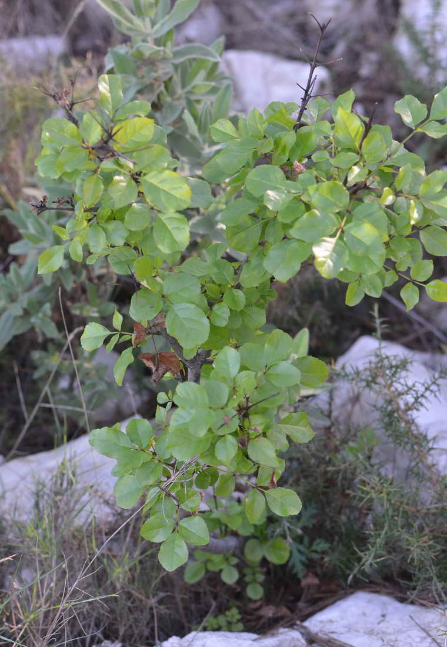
Checking the withered leaf at (160, 364) against the glossy green leaf at (166, 190), the farther from the camera turns out to be the withered leaf.
The true width of the glossy green leaf at (166, 190) is 28 mm.
The actual length of the green leaf at (229, 160) is close to 50 mm.
